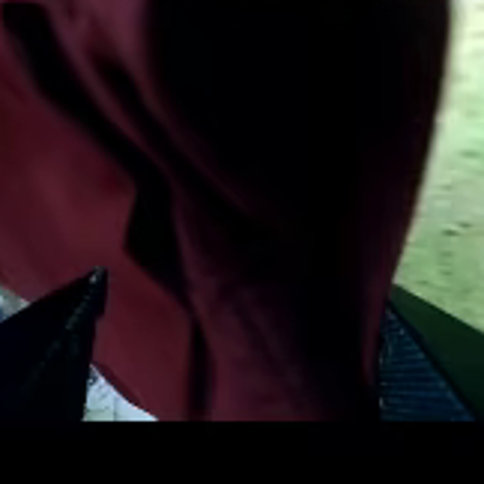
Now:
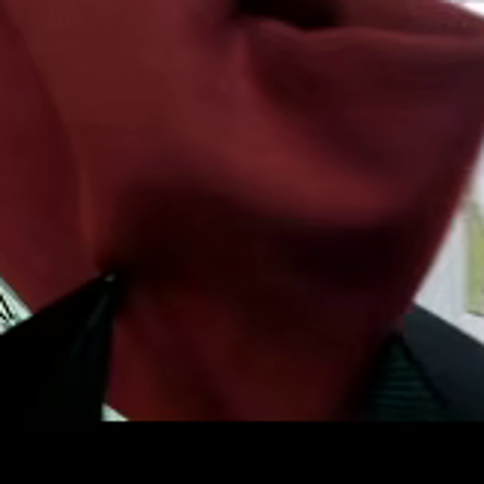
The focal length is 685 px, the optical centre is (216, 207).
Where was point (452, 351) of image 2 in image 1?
on the gripper
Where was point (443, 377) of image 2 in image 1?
on the gripper
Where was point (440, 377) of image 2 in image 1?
on the gripper
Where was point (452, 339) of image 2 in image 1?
on the gripper
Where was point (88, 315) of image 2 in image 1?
on the gripper
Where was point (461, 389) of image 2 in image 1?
on the gripper
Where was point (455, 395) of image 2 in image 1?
on the gripper
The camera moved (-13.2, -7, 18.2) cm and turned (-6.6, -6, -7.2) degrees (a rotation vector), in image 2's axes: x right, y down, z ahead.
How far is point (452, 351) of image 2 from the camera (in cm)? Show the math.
Match in image 1: it moves with the camera, so can't triangulate
Estimated depth ≈ 12.1 cm
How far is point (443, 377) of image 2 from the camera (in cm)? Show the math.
Match in image 1: it moves with the camera, so can't triangulate
Estimated depth ≈ 11.5 cm
